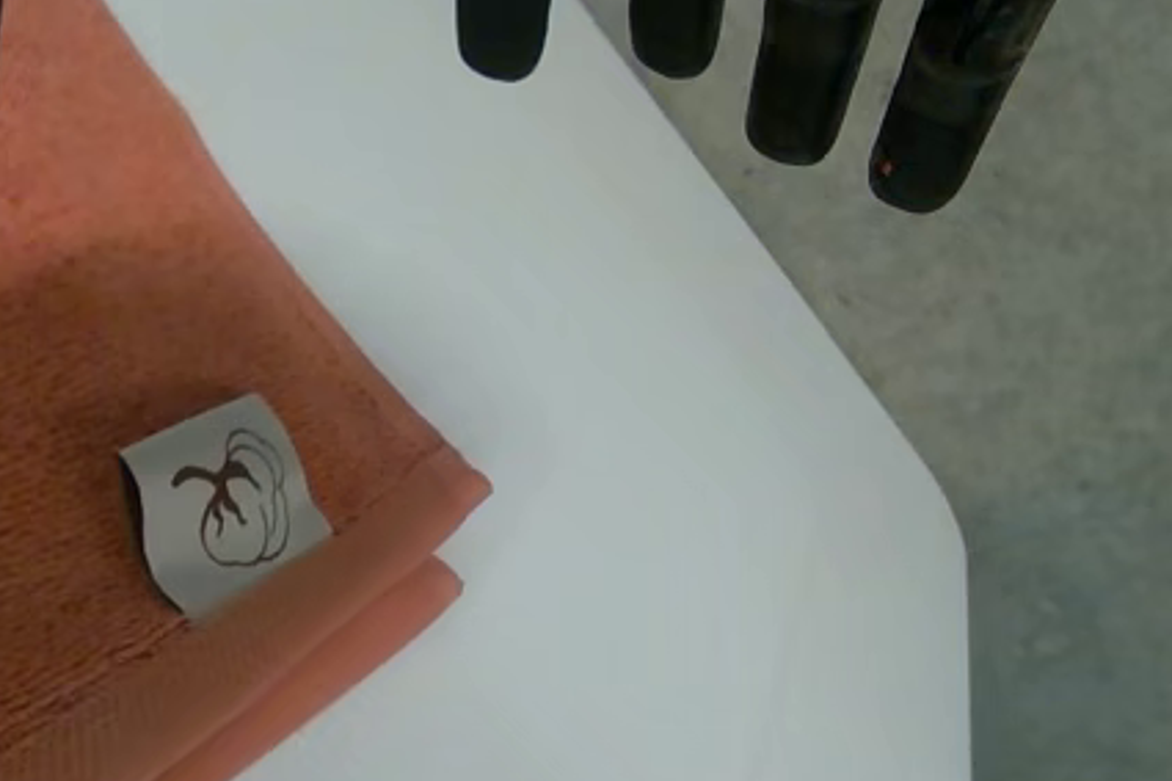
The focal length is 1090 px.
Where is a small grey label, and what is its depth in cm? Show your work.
Position in the image: (227, 506)
Edge pixels: (182, 423), (255, 584)
Apparent span = √((255 − 182)² + (584 − 423)²) = 177 px
Actual span ≈ 3.3 cm
Distance from the camera = focal length × actual span ÷ apparent span = 1090 × 3.3 ÷ 177 = 20.3 cm
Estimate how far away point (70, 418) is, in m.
0.195
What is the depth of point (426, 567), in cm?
24.7
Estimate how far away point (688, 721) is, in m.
0.311
